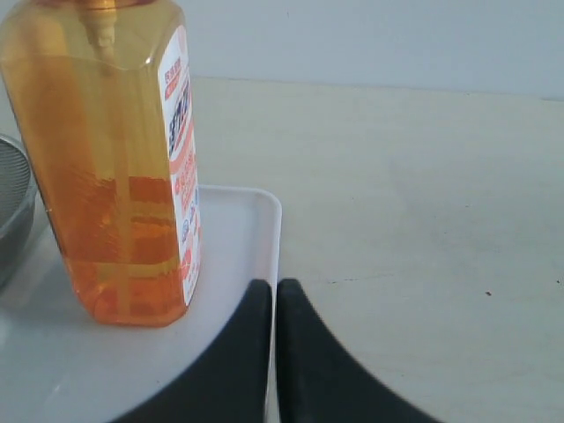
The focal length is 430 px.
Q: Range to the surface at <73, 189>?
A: Looks like 23.7 cm.
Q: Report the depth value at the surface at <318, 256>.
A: 37.1 cm or so.
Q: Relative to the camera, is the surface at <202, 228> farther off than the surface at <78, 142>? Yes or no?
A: Yes
